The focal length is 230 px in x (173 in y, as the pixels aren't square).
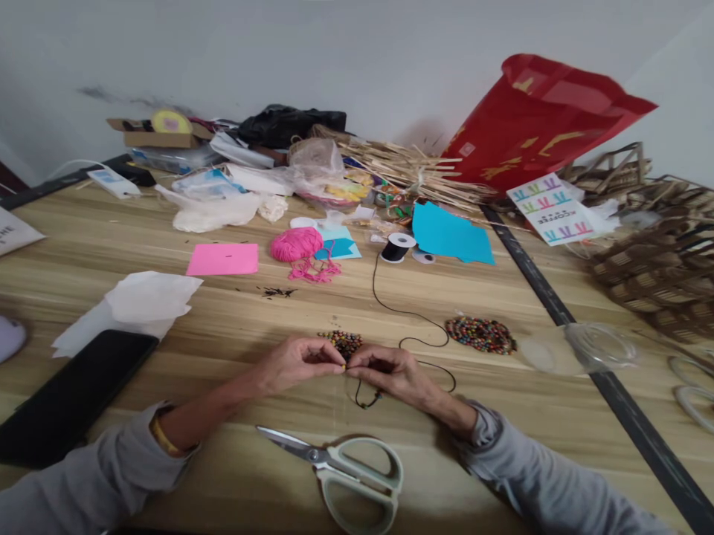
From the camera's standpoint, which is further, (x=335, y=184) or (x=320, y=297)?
(x=335, y=184)

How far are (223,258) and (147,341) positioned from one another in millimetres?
217

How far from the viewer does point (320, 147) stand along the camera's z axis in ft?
1.933

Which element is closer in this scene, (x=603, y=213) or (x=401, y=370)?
(x=401, y=370)

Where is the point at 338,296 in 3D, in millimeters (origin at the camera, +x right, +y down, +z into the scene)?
(-34, 72, 423)

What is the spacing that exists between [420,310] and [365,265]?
16.2cm

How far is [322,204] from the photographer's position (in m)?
0.597

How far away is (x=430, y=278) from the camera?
514mm

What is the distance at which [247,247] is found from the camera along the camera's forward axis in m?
0.472

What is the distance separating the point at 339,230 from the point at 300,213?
144 millimetres

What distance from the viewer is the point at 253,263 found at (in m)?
0.442

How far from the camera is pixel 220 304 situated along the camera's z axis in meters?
0.355

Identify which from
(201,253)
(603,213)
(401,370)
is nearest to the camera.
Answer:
(401,370)

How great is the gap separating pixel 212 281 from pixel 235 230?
18.7cm

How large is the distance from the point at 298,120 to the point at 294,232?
50.0cm

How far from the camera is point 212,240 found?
46.7 cm

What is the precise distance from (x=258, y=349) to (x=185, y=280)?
0.209 metres

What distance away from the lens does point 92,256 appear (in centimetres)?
37.6

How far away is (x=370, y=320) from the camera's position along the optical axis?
1.301ft

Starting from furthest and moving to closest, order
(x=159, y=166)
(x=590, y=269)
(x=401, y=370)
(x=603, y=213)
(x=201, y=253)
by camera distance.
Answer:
(x=603, y=213) > (x=590, y=269) > (x=159, y=166) > (x=201, y=253) > (x=401, y=370)

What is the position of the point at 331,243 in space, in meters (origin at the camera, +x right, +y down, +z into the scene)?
(-0.061, -0.072, 0.536)

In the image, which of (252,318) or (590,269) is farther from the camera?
(590,269)

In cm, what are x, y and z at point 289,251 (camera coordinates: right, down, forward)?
(-12.7, -4.0, 42.6)
